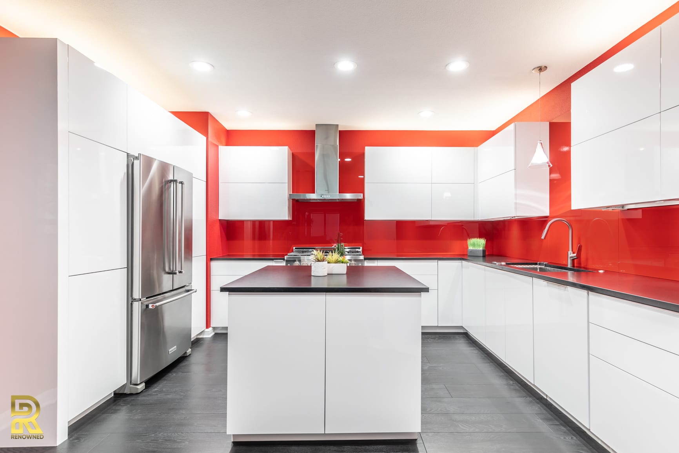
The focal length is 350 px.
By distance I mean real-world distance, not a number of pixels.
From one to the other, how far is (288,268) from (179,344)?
51.4 inches

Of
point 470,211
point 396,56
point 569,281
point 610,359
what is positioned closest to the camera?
point 610,359

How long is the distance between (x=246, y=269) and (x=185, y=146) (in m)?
1.57

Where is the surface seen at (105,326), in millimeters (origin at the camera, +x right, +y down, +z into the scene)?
(-1605, 682, 2400)

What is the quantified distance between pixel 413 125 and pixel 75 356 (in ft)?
13.9

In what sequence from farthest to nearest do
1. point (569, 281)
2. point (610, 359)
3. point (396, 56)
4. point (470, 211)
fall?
1. point (470, 211)
2. point (396, 56)
3. point (569, 281)
4. point (610, 359)

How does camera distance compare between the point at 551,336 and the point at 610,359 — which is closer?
the point at 610,359

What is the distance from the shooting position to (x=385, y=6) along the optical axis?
2182 millimetres

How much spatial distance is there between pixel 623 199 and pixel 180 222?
337cm

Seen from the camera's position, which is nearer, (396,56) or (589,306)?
(589,306)

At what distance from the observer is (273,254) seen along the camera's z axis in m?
4.86

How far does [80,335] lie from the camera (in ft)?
7.11

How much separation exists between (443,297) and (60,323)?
3.68 metres

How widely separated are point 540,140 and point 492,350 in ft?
6.89

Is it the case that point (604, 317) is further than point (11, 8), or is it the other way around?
point (11, 8)

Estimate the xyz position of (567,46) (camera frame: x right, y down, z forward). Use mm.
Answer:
(1690, -1335, 2594)

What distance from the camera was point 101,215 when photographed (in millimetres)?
2344

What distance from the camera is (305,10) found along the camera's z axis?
2.22 m

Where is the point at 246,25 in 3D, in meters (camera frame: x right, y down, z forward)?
(-0.64, -1.37, 2.39)

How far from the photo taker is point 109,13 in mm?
2260

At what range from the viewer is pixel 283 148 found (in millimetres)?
4535

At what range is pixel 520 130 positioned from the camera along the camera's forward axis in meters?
3.45

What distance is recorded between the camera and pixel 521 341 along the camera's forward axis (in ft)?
9.08
